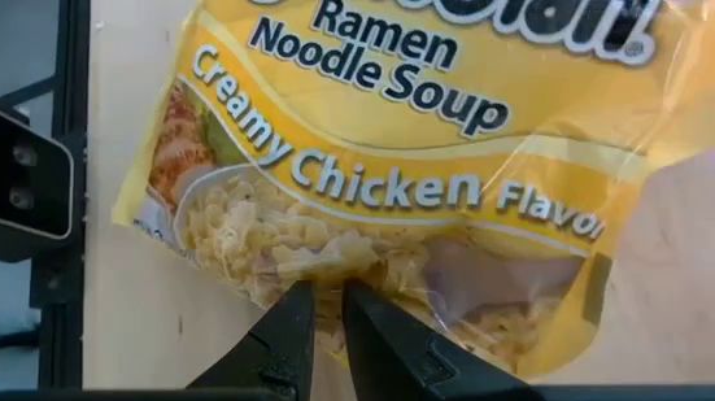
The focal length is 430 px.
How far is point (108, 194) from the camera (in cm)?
18.1
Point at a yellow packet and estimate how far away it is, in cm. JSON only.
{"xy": [410, 144], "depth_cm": 9.1}
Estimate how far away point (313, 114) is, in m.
0.10
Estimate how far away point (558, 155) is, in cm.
8.1
